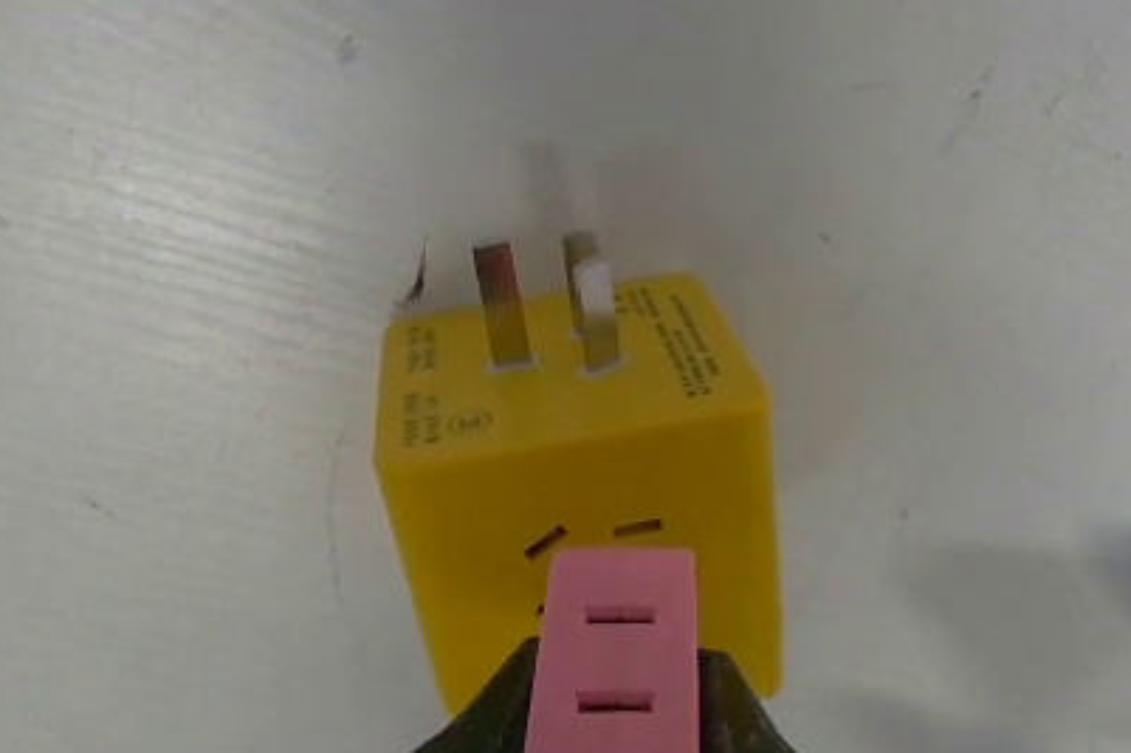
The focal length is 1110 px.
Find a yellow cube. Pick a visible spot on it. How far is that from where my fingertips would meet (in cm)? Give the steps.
Where the fingertips would meet: at (634, 669), depth ≈ 14.9 cm
Yellow cube: at (528, 461), depth ≈ 15.8 cm
Ahead = object depth − fingertip depth = 15.8 − 14.9 = 0.9 cm
Right of the fingertips ≈ -1.5 cm
Down from the fingertips ≈ -2.9 cm
Distance = √(ahead² + right² + down²) = √(0.9² + (-1.5)² + (-2.9)²) = 3.4 cm
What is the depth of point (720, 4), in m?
0.18
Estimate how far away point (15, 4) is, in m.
0.17
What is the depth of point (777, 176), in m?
0.20
